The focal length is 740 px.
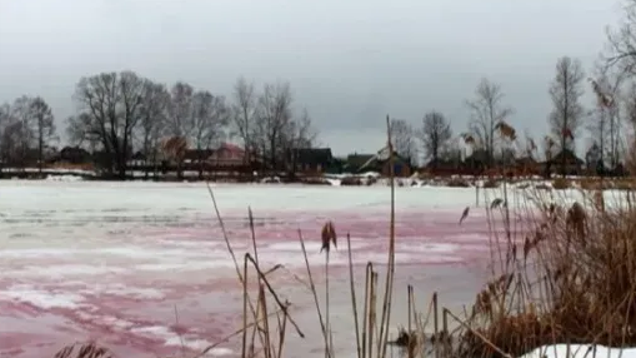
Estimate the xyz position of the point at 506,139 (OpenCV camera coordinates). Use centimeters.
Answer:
(90, -19, 349)

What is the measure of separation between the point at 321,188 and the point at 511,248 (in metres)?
29.0

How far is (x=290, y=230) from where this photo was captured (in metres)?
10.8

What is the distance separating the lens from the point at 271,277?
6.43 meters

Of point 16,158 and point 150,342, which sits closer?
point 150,342

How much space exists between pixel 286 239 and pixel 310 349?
17.8 ft

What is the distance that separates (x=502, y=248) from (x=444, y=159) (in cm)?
349

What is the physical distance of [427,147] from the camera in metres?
58.5

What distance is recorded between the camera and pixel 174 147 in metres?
2.32

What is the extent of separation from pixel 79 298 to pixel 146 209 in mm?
10574

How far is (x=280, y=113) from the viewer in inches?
2562

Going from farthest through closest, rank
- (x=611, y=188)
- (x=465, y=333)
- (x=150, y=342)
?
1. (x=611, y=188)
2. (x=150, y=342)
3. (x=465, y=333)

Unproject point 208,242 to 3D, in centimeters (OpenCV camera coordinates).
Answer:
(-142, 82, 954)

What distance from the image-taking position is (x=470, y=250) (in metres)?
8.76

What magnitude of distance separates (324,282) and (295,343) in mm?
1961

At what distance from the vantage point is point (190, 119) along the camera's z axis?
68182mm

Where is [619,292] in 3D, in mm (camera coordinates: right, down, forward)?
(1746, 656, 4218)

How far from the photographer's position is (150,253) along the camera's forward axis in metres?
8.29

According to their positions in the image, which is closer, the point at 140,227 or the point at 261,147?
the point at 140,227

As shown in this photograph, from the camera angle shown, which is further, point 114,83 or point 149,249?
point 114,83

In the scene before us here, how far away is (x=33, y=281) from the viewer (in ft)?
20.8

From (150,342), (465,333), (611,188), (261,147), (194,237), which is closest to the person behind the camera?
(465,333)

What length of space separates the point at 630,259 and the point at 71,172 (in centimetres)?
5828
